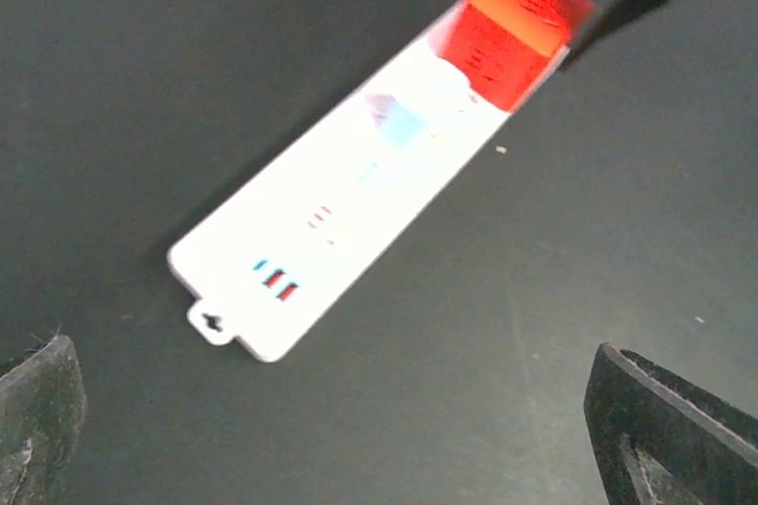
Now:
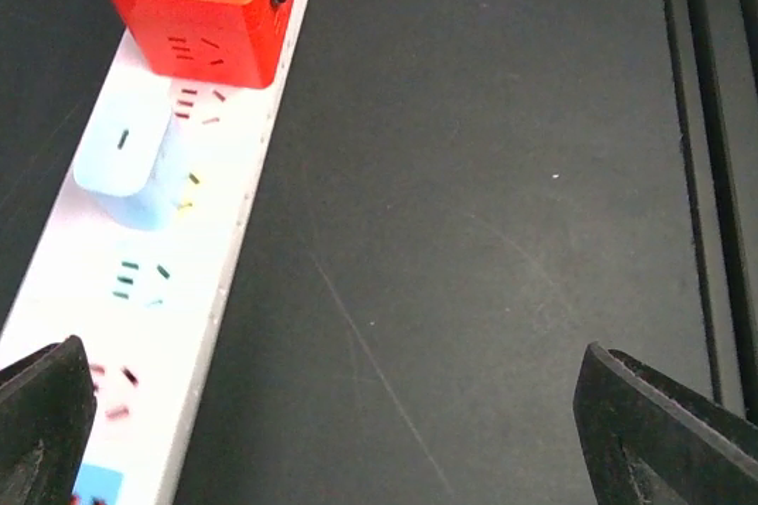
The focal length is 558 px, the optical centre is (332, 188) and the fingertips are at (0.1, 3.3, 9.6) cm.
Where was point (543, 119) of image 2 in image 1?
[704, 275]
